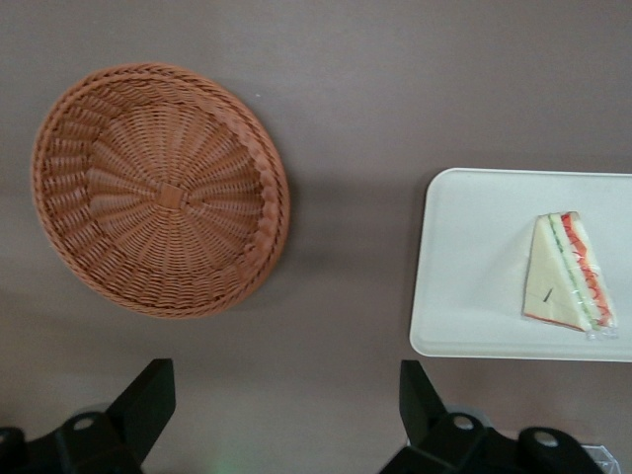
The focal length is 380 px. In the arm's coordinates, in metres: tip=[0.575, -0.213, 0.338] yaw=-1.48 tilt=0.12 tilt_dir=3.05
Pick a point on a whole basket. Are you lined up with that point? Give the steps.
Whole basket: at (157, 189)
Going straight down, the gripper lands at: (313, 207)
Error right in the picture ~ -0.190 m
Error up in the picture ~ 0.026 m
Picture right, in the arm's axes = (cos(yaw), sin(yaw)) = (cos(-1.48), sin(-1.48)) = (0.091, -0.996)
Picture up, in the arm's axes = (-sin(yaw), cos(yaw)) = (0.996, 0.091)
Move = error right * picture right + error up * picture up = -0.190 * (0.091, -0.996) + 0.026 * (0.996, 0.091) = (0.009, 0.192) m
Target = tip + move = (0.575, -0.213) + (0.009, 0.192) = (0.584, -0.021) m
Distance to move = sqrt(0.009**2 + 0.192**2) = 0.192 m
Lined up (within 0.02 m)? 0.192 >= 0.02, so no
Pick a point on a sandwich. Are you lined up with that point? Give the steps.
Sandwich: at (566, 272)
Going straight down, the gripper lands at: (313, 207)
Error right in the picture ~ 0.295 m
Error up in the picture ~ -0.065 m
Picture right, in the arm's axes = (cos(yaw), sin(yaw)) = (cos(-1.48), sin(-1.48)) = (0.091, -0.996)
Picture up, in the arm's axes = (-sin(yaw), cos(yaw)) = (0.996, 0.091)
Move = error right * picture right + error up * picture up = 0.295 * (0.091, -0.996) + (-0.065) * (0.996, 0.091) = (-0.038, -0.300) m
Target = tip + move = (0.575, -0.213) + (-0.038, -0.300) = (0.537, -0.513) m
Distance to move = sqrt((-0.038)**2 + (-0.300)**2) = 0.302 m
Lined up (within 0.02 m)? 0.302 >= 0.02, so no
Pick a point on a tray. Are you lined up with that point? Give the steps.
Tray: at (463, 297)
Going straight down, the gripper lands at: (313, 207)
Error right in the picture ~ 0.203 m
Error up in the picture ~ -0.126 m
Picture right, in the arm's axes = (cos(yaw), sin(yaw)) = (cos(-1.48), sin(-1.48)) = (0.091, -0.996)
Picture up, in the arm's axes = (-sin(yaw), cos(yaw)) = (0.996, 0.091)
Move = error right * picture right + error up * picture up = 0.203 * (0.091, -0.996) + (-0.126) * (0.996, 0.091) = (-0.107, -0.214) m
Target = tip + move = (0.575, -0.213) + (-0.107, -0.214) = (0.468, -0.427) m
Distance to move = sqrt((-0.107)**2 + (-0.214)**2) = 0.239 m
Lined up (within 0.02 m)? 0.239 >= 0.02, so no
